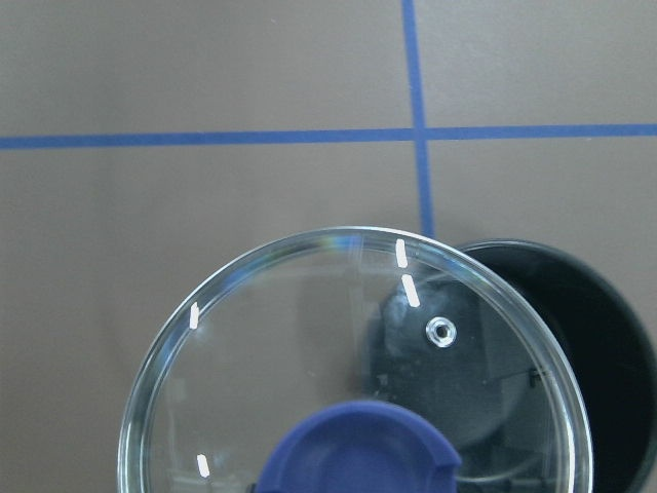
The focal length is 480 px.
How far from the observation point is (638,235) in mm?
372

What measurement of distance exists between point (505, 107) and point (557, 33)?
0.260 ft

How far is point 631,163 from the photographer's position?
1.245 feet

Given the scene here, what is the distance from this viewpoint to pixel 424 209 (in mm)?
372

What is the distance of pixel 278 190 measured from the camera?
0.372m

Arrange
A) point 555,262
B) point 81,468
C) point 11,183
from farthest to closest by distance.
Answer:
1. point 11,183
2. point 81,468
3. point 555,262

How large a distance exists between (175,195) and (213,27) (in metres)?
0.142

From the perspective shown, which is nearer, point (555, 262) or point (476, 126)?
point (555, 262)

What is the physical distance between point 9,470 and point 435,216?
36.6 centimetres

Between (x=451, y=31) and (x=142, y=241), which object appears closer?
(x=142, y=241)

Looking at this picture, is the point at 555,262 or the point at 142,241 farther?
the point at 142,241

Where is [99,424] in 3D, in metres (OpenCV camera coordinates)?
(-0.167, 0.128, 0.347)

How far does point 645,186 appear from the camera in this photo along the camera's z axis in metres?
0.377

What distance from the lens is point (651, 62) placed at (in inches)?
15.33

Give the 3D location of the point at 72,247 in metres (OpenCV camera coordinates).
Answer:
(-0.195, -0.001, 0.362)

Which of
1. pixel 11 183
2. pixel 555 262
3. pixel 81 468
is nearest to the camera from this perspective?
pixel 555 262

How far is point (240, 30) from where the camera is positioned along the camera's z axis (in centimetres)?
38.7

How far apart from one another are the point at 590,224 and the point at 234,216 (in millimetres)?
278

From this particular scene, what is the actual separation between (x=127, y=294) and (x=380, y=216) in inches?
7.91

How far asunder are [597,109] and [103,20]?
1.336ft

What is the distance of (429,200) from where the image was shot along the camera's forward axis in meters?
0.373

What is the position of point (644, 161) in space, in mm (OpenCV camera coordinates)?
(253, -69, 380)

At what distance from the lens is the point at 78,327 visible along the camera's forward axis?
0.355m
